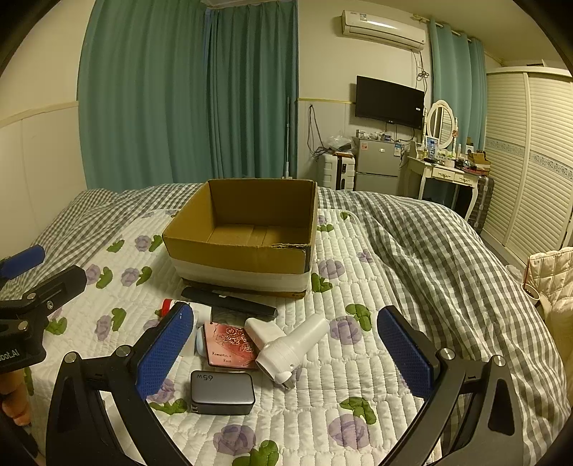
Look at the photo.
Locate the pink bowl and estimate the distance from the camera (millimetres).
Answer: Not visible.
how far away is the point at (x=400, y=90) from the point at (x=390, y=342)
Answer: About 2360 mm.
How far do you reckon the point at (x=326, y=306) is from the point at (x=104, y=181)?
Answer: About 1254 mm.
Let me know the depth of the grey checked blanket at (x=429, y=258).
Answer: About 312 mm.
